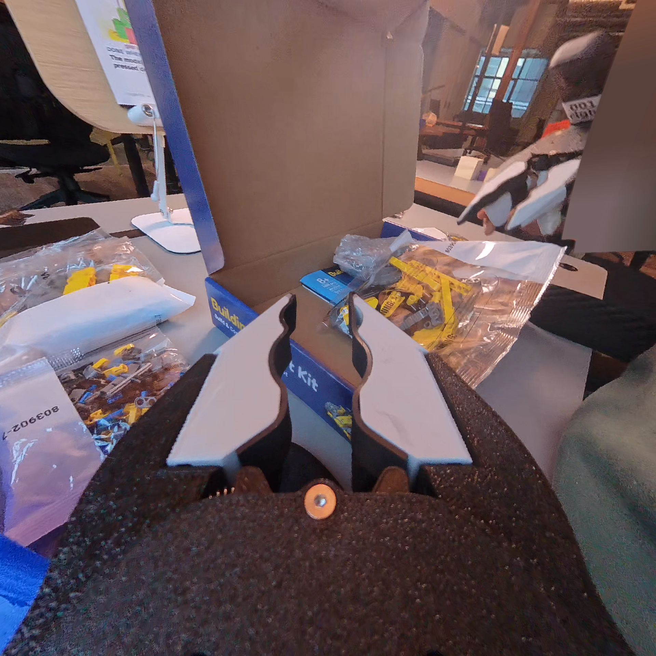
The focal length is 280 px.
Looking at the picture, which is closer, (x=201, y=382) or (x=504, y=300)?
(x=201, y=382)

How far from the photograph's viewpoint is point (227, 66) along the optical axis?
0.752 feet

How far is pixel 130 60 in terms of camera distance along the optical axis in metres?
0.303

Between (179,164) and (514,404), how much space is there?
0.356 m

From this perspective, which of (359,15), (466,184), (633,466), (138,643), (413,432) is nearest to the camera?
(138,643)

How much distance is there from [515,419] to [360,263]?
9.00 inches

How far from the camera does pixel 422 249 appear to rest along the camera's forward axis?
327 millimetres

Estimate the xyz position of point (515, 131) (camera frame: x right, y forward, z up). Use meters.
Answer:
(2.906, 4.268, 3.054)

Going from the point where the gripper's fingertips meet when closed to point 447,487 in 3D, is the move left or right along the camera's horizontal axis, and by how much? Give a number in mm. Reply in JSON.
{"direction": "right", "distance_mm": 25}

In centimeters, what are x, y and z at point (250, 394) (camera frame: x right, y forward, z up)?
(-2.2, 8.0, -1.9)

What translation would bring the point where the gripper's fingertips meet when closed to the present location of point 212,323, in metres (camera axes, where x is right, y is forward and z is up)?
(-0.125, 0.144, -0.010)

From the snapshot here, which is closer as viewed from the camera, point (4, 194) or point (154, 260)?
point (154, 260)

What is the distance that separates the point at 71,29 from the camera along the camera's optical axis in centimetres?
27.2

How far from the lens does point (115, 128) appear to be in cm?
30.8

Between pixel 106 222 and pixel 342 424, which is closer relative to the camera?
pixel 342 424

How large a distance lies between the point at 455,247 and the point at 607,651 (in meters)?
0.315

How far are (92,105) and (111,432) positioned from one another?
1.118ft

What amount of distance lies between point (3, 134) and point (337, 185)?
2.425m

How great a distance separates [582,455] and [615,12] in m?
7.122

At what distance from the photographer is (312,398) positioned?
22.1cm

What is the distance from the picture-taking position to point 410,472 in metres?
0.064

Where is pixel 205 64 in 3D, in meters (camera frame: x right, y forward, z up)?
(-0.097, 0.217, 0.208)

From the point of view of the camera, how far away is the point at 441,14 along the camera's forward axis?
406.7 centimetres

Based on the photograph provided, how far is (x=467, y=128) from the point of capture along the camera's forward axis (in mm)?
4169

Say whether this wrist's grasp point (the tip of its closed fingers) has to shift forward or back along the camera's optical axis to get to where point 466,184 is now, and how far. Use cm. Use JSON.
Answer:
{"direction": "forward", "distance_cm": 59.8}

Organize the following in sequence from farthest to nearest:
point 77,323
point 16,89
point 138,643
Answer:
point 16,89 > point 77,323 > point 138,643

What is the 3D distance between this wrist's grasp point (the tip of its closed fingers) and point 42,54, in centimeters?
38.6
